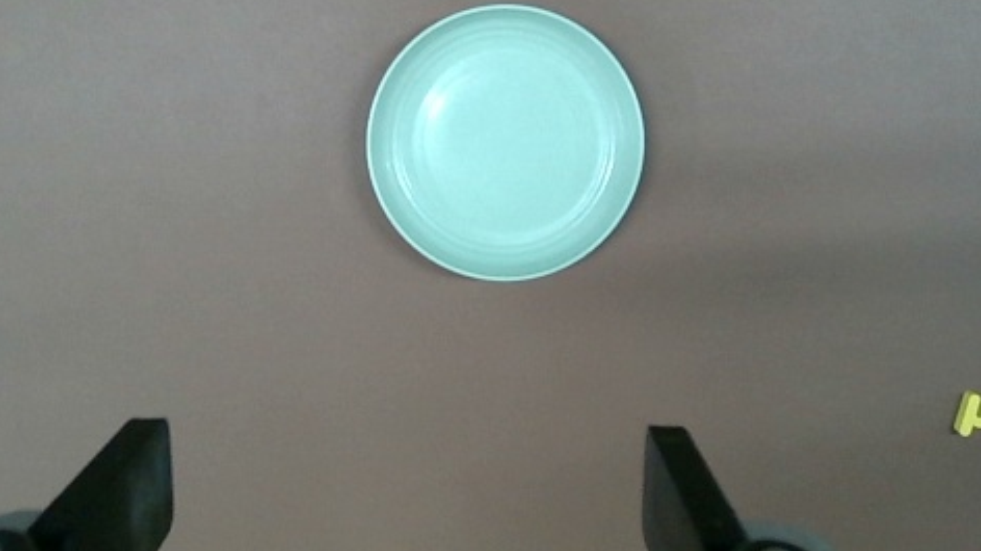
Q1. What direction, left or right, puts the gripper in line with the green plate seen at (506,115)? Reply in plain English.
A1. For the green plate, it's right.

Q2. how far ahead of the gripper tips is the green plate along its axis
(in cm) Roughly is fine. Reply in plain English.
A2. About 44 cm.

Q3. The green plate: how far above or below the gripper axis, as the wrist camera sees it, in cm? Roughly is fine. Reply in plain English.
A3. Estimate: 6 cm up.

